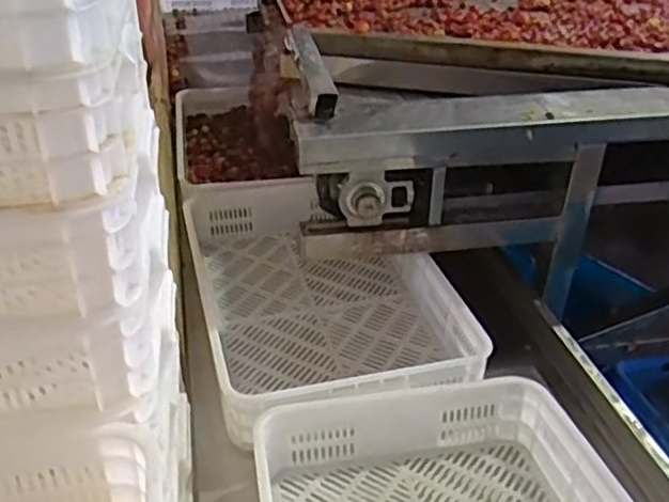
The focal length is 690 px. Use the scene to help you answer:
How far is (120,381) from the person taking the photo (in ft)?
1.960

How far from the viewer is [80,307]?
1.779ft

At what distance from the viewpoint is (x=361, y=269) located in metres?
1.330

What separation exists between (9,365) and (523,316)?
852 mm

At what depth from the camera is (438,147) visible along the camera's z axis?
1.052m

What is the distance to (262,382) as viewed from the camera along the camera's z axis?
41.85 inches

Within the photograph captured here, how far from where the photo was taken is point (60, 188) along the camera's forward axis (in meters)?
0.498

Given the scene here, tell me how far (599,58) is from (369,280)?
559mm

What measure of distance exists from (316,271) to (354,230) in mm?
229

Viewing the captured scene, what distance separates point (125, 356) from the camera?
1.939 feet

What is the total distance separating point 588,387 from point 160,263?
0.669m

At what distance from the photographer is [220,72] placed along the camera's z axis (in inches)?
96.48

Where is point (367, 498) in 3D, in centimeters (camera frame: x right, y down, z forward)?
(4.2, 31.8, 88.3)

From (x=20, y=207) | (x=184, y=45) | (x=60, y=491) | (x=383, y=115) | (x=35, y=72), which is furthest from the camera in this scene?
(x=184, y=45)

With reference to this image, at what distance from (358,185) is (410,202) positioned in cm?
9.4

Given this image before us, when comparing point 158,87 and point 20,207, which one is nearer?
point 20,207

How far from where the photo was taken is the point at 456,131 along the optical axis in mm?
1035

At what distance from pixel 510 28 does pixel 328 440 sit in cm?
107.6

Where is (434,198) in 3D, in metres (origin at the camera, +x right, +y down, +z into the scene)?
(0.160, -0.084, 1.096)

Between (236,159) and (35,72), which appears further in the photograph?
(236,159)

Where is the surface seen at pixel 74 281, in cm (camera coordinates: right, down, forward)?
(-20.2, 2.4, 53.2)

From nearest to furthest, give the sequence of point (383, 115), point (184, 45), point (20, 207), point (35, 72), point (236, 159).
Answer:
point (35, 72), point (20, 207), point (383, 115), point (236, 159), point (184, 45)

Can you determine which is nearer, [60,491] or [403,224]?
[60,491]
